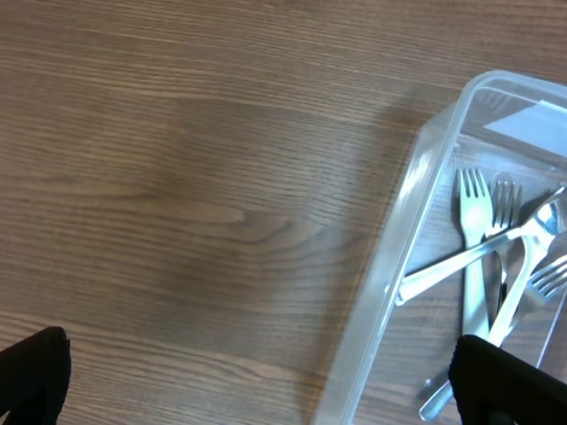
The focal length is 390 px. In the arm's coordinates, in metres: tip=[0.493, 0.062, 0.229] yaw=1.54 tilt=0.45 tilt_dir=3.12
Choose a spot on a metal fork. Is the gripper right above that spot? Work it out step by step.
Metal fork: pixel (553, 279)
Spot straight below the gripper: (264, 248)
Error right in the picture ≈ 0.242 m
Error up in the picture ≈ -0.023 m
Picture right, in the arm's axes = (cos(yaw), sin(yaw)) = (cos(1.54), sin(1.54)) = (0.031, 1.000)
Picture up, in the arm's axes = (-sin(yaw), cos(yaw)) = (-1.000, 0.031)
Move = error right · picture right + error up · picture up = 0.242 · (0.031, 1.000) + (-0.023) · (-1.000, 0.031) = (0.031, 0.241) m
New position = tip + move = (0.493, 0.062) + (0.031, 0.241) = (0.524, 0.303) m
Length of the move = √(0.031² + 0.241²) = 0.243 m
Lined up (within 0.02 m)? 0.243 ≥ 0.02, so no
